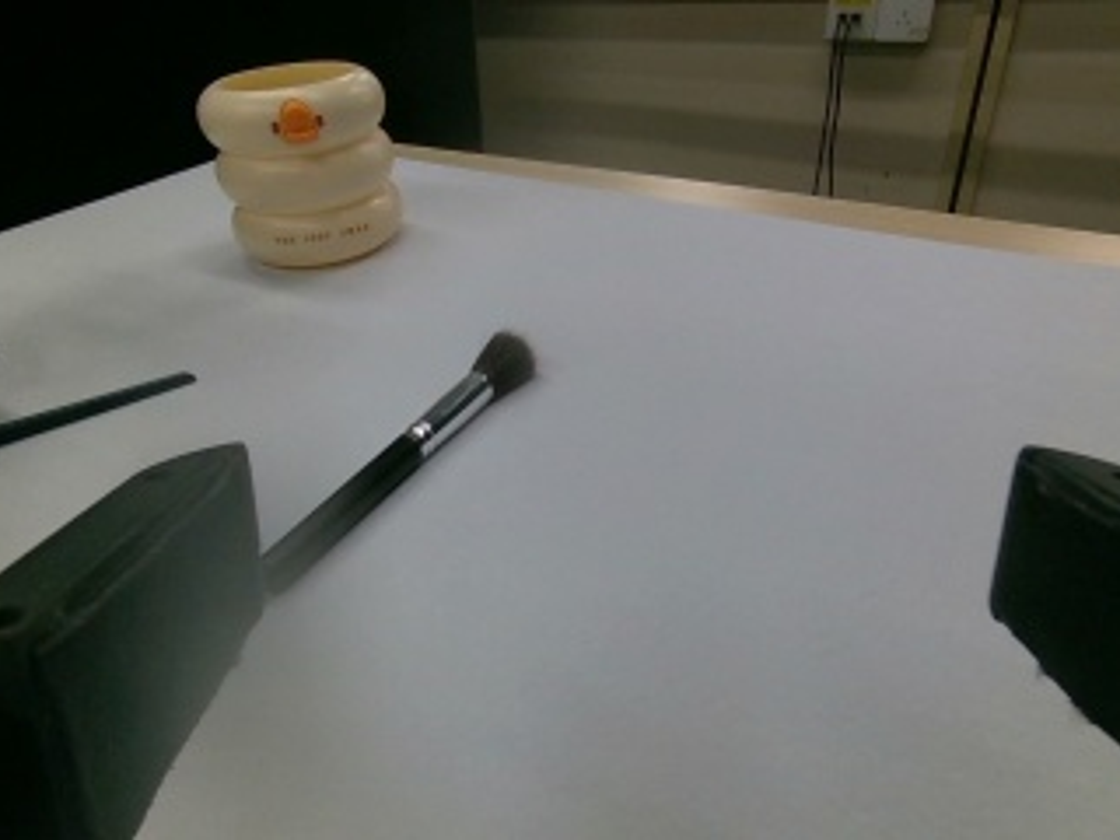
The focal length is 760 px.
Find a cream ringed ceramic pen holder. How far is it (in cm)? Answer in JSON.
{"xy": [285, 113], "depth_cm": 38.9}
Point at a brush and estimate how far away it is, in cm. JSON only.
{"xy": [502, 372], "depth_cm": 31.2}
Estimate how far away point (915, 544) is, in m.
0.230
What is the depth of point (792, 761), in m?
0.176
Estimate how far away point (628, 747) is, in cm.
18.2
